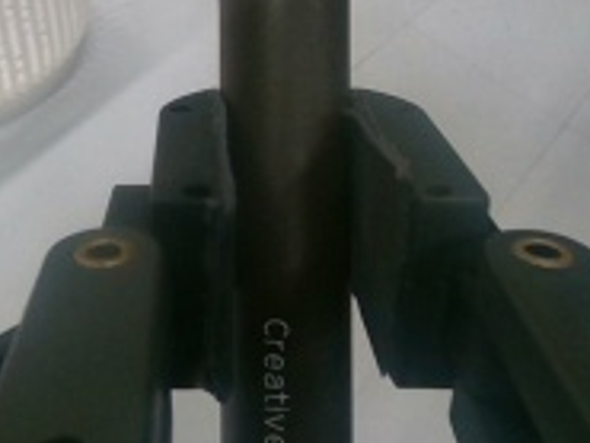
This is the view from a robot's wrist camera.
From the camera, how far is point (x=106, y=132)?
roughly 28.2 centimeters
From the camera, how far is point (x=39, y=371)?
roughly 6.0 centimeters
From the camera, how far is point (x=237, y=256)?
roughly 9.7 centimeters
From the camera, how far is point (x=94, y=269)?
roughly 7.4 centimeters
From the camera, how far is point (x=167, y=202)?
roughly 8.0 centimeters
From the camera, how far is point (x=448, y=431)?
roughly 24.0 centimeters
